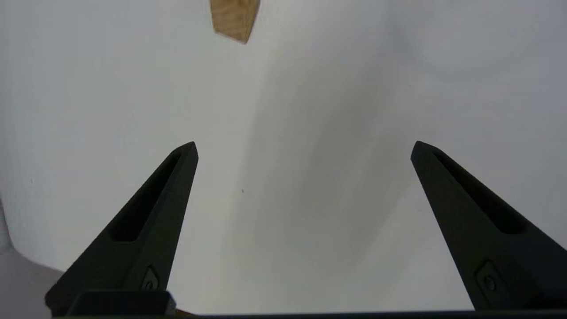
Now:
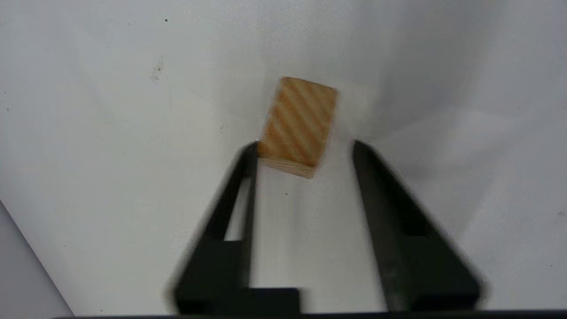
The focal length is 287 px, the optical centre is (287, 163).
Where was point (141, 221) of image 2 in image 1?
[110, 82]
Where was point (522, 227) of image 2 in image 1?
[388, 101]
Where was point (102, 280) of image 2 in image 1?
[51, 153]
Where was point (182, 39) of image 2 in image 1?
out of view
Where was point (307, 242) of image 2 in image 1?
[247, 109]
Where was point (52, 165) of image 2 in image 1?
[37, 13]
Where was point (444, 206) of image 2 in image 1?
[343, 80]
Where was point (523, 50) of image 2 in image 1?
out of view
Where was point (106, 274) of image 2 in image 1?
[58, 145]
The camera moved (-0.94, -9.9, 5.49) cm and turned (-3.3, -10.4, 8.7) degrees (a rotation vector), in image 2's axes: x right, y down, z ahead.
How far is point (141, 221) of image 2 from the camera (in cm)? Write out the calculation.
Same point in image 1: (110, 82)
Lens distortion: small
With the camera's turn undone = (110, 82) rotated by (3.3, 10.4, -8.7) degrees = (163, 94)
Shift in y = 94 - 221 = -127 px
Pixels from centre = 94 - 163 = -69 px
Depth = (focal length × move down - pixels from centre × move ahead) / shift = (287 × (-9.9) - (-69) × 5.49) / (-127) = (-2841.3 - (-378.81)) / (-127) = -2462.49 / (-127) = 19.4 cm
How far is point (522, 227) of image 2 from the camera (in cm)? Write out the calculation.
Same point in image 1: (388, 101)
Lens distortion: small
With the camera's turn undone = (388, 101) rotated by (3.3, 10.4, -8.7) degrees = (440, 57)
Shift in y = 57 - 227 = -170 px
Pixels from centre = 57 - 163 = -106 px
Depth = (focal length × move down - pixels from centre × move ahead) / shift = (287 × (-9.9) - (-106) × 5.49) / (-170) = (-2841.3 - (-581.94)) / (-170) = -2259.36 / (-170) = 13.3 cm
